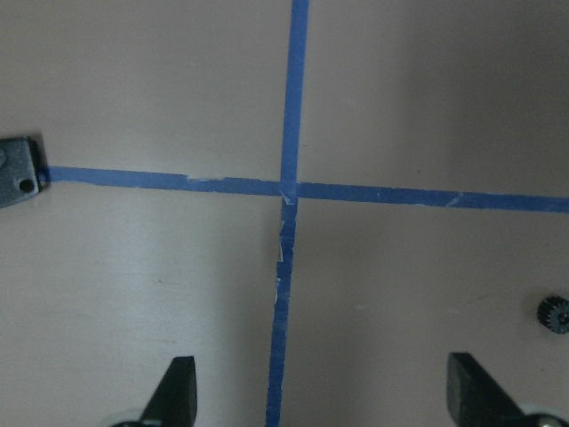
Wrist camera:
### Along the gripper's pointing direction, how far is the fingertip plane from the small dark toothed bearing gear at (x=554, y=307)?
The small dark toothed bearing gear at (x=554, y=307): 10 cm.

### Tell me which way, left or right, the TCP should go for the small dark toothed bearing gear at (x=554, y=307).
The answer is right.

